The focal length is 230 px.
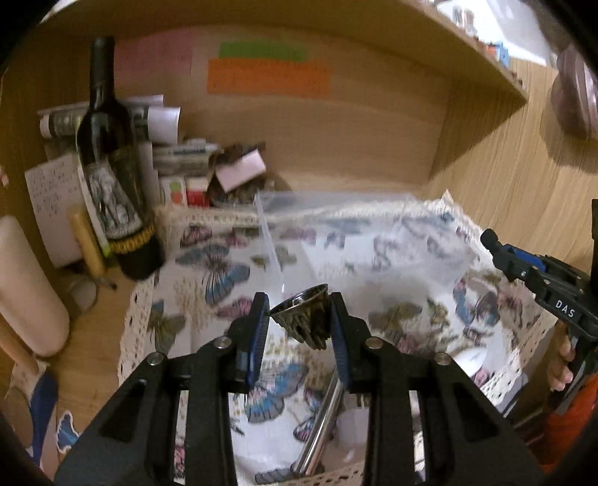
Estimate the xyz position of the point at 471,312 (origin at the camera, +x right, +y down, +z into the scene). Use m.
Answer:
(0.246, 0.100, 0.249)

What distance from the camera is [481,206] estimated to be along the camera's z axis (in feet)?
1.215

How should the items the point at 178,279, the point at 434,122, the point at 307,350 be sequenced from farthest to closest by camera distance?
the point at 434,122 → the point at 178,279 → the point at 307,350

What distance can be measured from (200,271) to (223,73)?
305 millimetres

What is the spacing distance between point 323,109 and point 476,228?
394 millimetres

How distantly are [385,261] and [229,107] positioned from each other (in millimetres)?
347

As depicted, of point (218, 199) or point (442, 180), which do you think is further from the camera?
point (442, 180)

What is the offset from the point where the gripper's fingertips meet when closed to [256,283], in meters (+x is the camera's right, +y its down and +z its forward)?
(-0.048, 0.012, 0.127)

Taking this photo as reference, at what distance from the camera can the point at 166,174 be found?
9.70 inches

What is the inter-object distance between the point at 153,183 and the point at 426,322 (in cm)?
37.6

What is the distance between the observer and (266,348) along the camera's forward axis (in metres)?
0.195

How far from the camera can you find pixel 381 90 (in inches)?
14.12

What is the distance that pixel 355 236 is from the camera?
0.367m

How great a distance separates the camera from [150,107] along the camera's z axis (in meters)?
0.188

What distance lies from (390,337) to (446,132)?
0.494 meters

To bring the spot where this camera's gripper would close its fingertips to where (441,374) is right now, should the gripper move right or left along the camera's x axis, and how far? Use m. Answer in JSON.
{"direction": "right", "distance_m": 0.045}

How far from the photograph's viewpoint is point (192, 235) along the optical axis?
0.965 ft

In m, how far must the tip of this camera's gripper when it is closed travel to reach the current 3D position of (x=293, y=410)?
0.104

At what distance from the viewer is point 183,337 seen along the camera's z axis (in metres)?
0.187

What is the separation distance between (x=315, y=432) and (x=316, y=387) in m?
0.043

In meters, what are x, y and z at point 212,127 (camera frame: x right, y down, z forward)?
(-0.145, -0.191, 0.331)

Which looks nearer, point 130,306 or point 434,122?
point 130,306

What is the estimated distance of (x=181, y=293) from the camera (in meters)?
0.230

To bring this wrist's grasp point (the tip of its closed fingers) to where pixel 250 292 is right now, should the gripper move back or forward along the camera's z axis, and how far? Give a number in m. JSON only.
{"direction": "forward", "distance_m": 0.116}

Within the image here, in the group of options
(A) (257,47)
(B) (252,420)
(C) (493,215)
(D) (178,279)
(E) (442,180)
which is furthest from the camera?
(E) (442,180)

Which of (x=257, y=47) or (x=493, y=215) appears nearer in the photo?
(x=257, y=47)

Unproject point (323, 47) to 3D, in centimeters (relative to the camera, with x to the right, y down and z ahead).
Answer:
(4.2, -33.3, 28.7)
